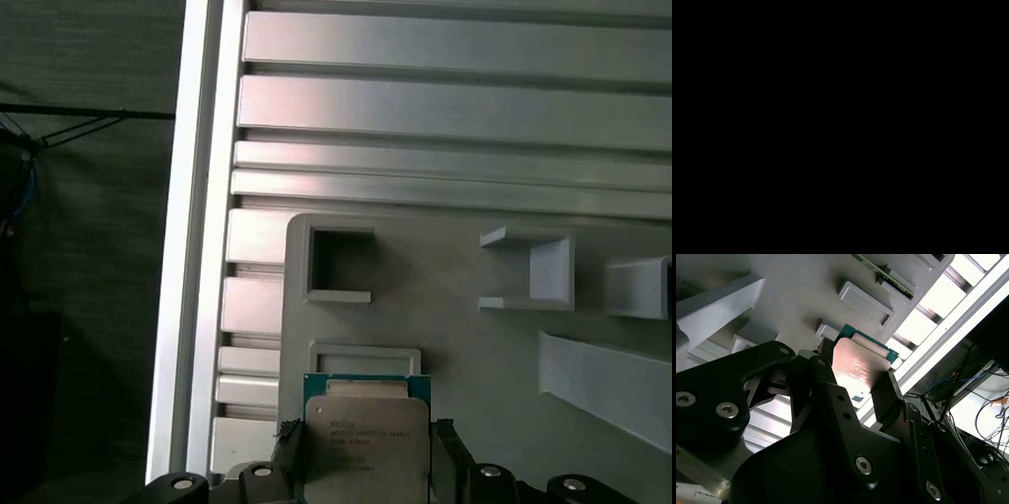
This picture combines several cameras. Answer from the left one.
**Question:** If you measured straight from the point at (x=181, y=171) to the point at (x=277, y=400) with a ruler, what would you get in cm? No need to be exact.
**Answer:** 14 centimeters.

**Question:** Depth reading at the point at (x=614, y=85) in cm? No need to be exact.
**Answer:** 26 centimeters.

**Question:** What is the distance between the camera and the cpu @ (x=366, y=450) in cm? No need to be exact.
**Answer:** 15 centimeters.

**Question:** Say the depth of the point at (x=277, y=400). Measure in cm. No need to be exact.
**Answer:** 25 centimeters.

